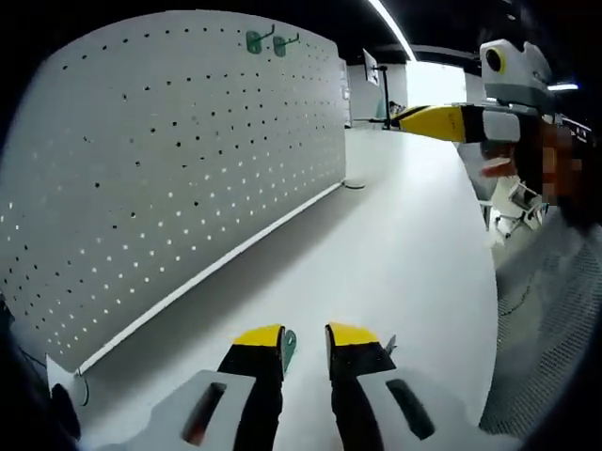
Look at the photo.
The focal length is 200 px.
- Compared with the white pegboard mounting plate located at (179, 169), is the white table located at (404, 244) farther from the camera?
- Yep.
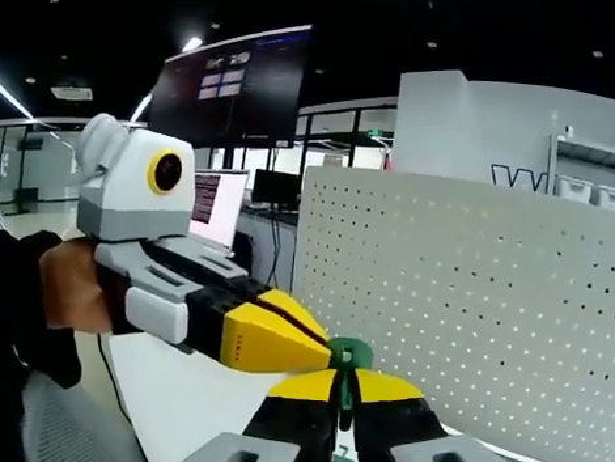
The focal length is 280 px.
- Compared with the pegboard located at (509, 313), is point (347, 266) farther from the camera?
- Yep.
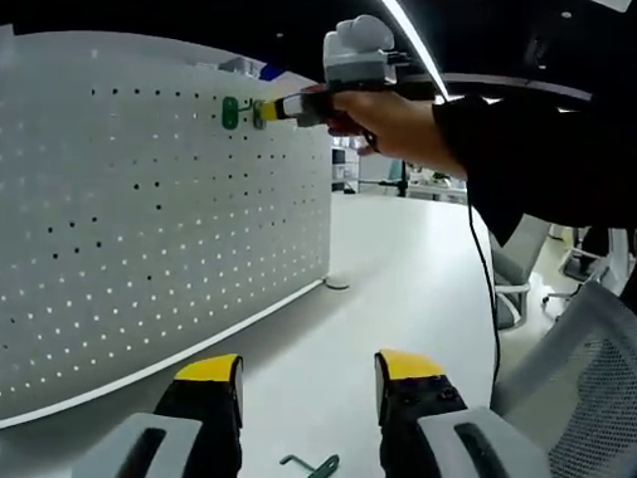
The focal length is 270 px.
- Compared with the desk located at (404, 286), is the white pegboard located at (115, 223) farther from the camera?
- Nope.
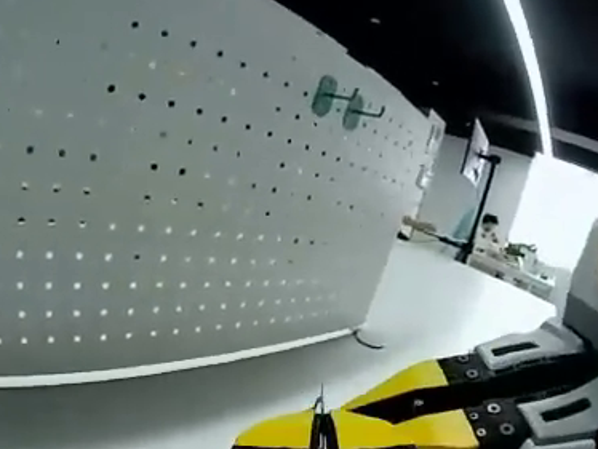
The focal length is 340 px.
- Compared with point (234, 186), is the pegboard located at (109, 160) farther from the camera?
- Nope.
